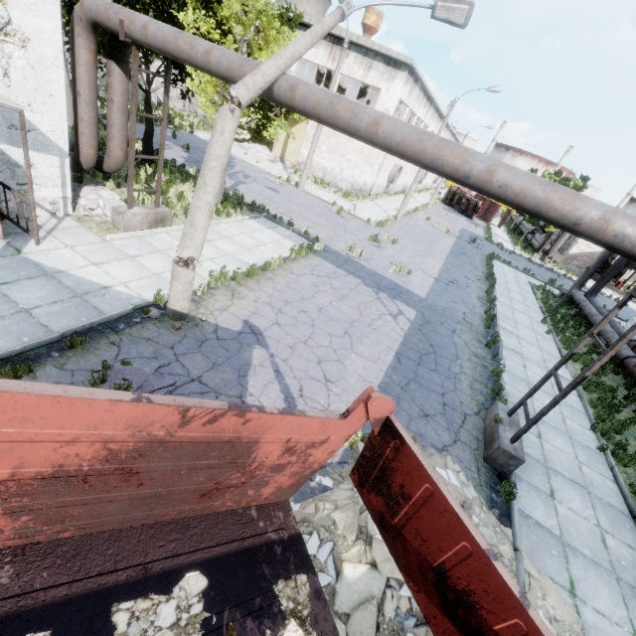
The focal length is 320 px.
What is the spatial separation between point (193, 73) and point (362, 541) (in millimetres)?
13317

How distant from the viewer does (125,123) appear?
1010cm

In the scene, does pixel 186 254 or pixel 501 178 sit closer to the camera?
pixel 501 178

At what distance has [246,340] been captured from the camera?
7766 millimetres

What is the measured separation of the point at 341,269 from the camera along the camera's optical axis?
13578 millimetres

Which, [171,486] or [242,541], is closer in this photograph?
[171,486]

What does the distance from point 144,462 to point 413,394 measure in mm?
7353

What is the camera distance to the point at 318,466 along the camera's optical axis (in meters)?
3.38

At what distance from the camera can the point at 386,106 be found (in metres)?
24.6

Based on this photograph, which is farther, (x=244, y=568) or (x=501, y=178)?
(x=501, y=178)

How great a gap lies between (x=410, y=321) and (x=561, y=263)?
3750cm

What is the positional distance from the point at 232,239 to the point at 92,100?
17.8 ft

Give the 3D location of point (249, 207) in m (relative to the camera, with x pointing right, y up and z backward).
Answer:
(-3.29, 5.36, -15.38)

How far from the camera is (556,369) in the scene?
709 centimetres

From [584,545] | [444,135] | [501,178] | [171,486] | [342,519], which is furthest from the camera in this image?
[444,135]

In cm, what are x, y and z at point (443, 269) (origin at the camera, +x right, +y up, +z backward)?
(762, 292, -1928)

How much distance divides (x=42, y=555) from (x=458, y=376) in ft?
32.6

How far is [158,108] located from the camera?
30.6m

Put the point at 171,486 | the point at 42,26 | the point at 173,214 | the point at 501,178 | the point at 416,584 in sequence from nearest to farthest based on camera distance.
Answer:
the point at 171,486 < the point at 416,584 < the point at 501,178 < the point at 42,26 < the point at 173,214

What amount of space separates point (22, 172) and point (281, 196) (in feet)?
44.7

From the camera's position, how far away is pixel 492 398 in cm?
947

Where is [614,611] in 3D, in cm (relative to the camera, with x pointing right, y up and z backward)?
(504, -499, -540)

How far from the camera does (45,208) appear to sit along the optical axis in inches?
355
